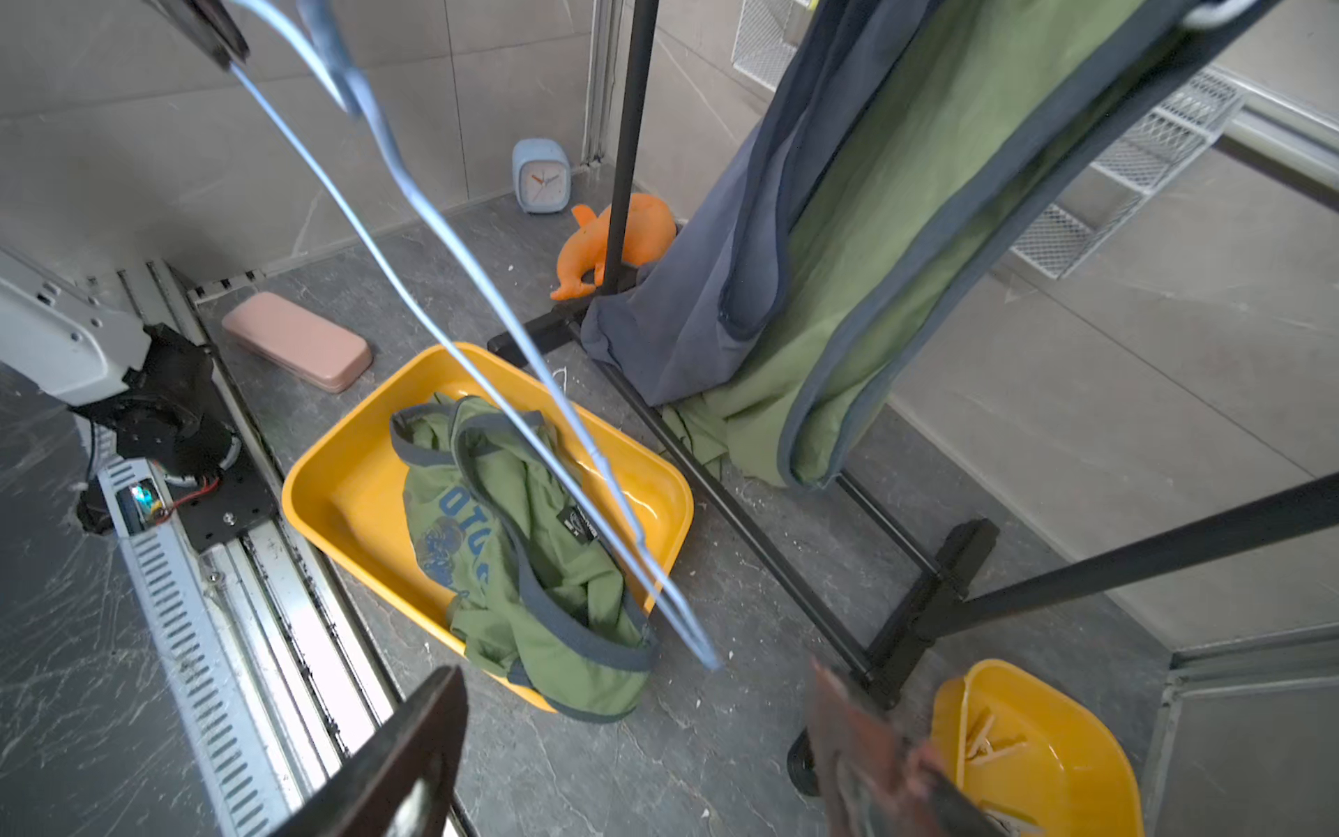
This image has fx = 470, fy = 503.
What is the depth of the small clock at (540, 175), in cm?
74.2
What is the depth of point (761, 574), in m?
0.54
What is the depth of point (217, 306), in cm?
59.7
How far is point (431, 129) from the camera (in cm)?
73.8
